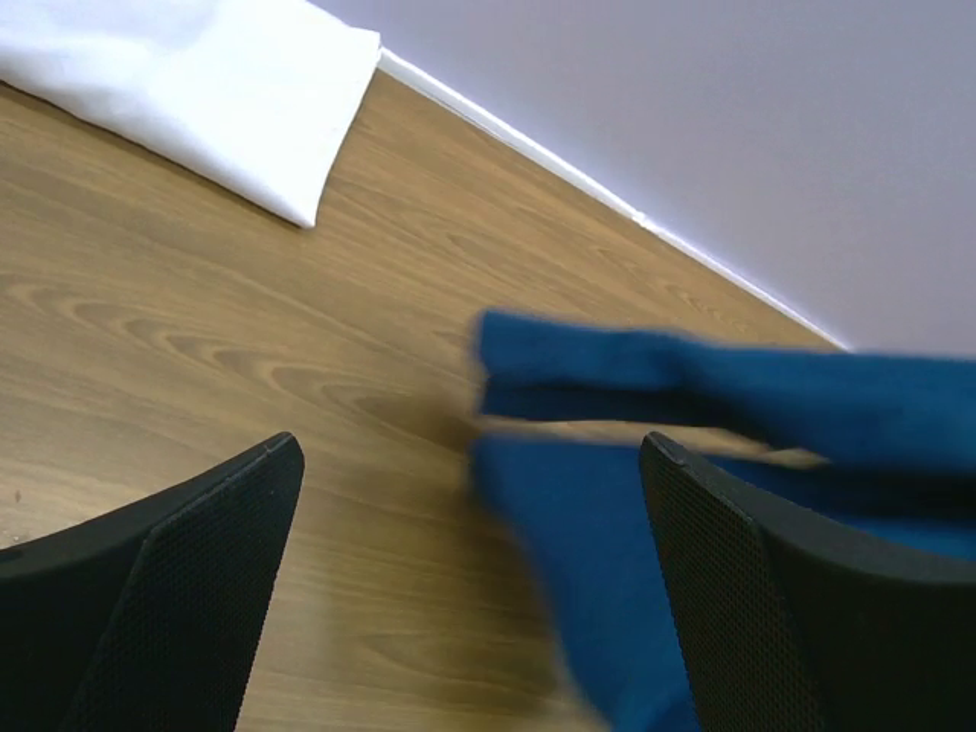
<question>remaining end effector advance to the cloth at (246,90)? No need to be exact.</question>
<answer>approximately 33 cm</answer>
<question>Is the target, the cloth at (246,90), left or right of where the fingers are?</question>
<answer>left</answer>
